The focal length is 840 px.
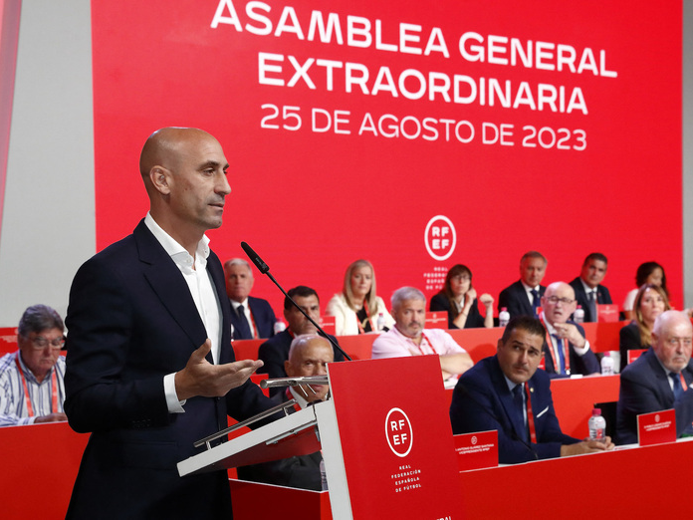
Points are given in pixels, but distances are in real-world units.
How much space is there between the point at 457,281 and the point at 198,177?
568 centimetres

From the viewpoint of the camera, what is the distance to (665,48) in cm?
956

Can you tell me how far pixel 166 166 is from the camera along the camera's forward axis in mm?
1663

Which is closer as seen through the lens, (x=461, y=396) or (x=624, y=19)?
(x=461, y=396)

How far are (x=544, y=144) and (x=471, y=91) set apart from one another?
1.05 metres

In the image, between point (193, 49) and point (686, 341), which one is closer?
point (686, 341)

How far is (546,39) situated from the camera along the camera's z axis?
8.71 meters

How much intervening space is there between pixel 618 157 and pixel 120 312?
8.49 m

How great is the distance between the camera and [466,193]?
8.34 m

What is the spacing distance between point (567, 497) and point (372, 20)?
19.8 feet

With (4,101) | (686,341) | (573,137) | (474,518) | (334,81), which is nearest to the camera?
(474,518)

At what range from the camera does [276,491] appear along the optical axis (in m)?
2.10

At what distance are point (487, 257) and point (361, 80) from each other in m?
2.19

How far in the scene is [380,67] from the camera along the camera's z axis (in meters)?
7.81

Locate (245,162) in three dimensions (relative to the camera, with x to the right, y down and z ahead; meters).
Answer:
(-0.86, -0.83, 7.15)

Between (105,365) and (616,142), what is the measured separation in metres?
8.54

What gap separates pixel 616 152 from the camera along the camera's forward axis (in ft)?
30.2

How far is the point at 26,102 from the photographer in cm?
641

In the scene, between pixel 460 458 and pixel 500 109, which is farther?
pixel 500 109

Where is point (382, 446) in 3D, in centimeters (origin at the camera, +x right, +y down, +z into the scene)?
(6, 32, 145)

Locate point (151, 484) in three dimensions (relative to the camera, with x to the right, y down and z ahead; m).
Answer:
(-0.37, 0.42, 1.57)

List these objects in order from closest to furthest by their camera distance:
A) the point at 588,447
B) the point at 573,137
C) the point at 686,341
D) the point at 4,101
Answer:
the point at 588,447, the point at 686,341, the point at 4,101, the point at 573,137

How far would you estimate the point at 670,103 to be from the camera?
9642 millimetres
